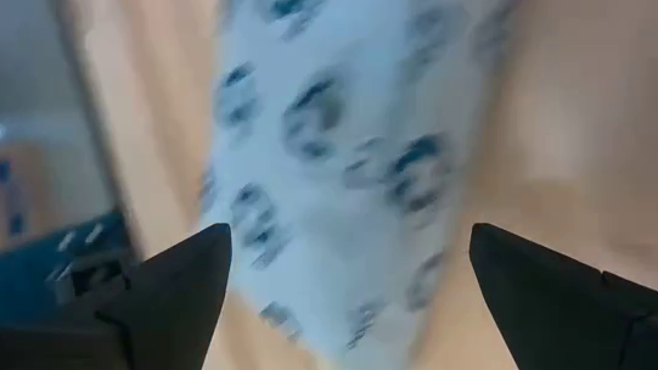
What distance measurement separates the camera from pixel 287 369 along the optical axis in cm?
22.9

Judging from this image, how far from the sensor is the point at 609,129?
121 mm

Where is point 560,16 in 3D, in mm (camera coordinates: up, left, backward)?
(53, -73, -123)

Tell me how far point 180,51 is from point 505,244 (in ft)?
0.715

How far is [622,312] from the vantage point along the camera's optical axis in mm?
62

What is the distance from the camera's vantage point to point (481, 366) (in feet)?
0.520

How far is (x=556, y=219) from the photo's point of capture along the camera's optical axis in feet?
0.439

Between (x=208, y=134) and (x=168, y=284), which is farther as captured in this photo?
(x=208, y=134)

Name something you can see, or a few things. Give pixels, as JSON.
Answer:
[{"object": "pouch", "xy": [355, 143]}]

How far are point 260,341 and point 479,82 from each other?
191 mm

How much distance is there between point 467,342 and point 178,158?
0.660 feet

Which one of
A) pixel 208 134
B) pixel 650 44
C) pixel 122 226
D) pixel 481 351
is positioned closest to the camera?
pixel 650 44

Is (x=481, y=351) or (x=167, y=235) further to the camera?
(x=167, y=235)

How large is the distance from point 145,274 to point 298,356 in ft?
0.559

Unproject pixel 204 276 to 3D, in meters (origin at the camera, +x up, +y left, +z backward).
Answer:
(-0.020, 0.027, -0.086)

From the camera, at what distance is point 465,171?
0.150 meters

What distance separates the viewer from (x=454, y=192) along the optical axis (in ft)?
0.504

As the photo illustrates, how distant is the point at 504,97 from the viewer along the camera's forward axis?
137 mm
